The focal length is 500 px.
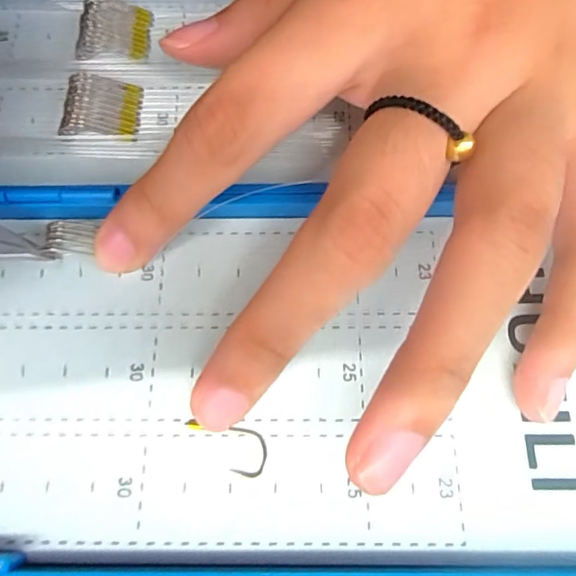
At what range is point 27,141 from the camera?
14.2 centimetres

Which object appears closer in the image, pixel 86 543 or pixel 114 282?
pixel 86 543

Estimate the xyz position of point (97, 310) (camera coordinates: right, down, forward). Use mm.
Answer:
(-47, 6, 125)

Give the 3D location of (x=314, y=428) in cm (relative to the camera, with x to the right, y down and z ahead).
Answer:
(0.6, 3.2, 11.5)

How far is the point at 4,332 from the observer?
12.3 cm

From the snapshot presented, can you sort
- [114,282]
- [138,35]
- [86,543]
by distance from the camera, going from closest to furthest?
[86,543]
[114,282]
[138,35]

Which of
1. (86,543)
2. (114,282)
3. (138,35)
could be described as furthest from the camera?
(138,35)

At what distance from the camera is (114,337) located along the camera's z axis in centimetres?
12.2

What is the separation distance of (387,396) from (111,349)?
69mm

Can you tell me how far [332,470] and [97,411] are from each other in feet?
0.183

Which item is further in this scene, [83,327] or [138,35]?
[138,35]

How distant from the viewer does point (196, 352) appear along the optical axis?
121 millimetres

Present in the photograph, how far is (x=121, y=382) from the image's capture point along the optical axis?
11.9 cm

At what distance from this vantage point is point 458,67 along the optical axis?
0.098m

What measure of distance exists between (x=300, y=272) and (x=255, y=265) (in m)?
0.035

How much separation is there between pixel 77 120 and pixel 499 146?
109mm

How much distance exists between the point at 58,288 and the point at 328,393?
7.3 cm

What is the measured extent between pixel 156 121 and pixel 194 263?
1.80 inches

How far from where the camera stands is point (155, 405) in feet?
0.384

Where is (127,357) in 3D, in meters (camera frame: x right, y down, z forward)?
(-0.039, 0.017, 0.121)

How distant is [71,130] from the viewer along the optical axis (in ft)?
0.455

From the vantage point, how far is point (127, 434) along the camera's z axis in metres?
0.115

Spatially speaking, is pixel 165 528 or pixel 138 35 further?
pixel 138 35
